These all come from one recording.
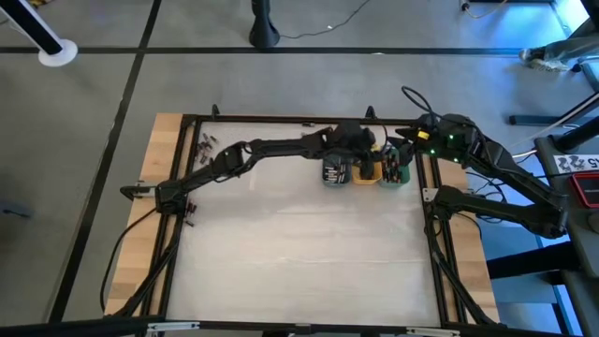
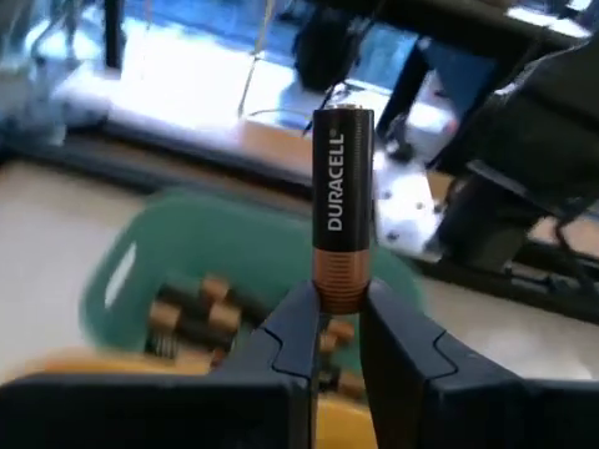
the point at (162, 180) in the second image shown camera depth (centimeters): 30.3
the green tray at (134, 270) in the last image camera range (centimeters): 20.4
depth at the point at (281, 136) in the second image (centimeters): 42.4
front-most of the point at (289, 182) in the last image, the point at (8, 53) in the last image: point at (289, 182) in the last image
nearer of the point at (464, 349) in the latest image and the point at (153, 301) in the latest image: point at (464, 349) in the latest image
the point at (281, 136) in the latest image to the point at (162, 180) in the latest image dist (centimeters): 15.8
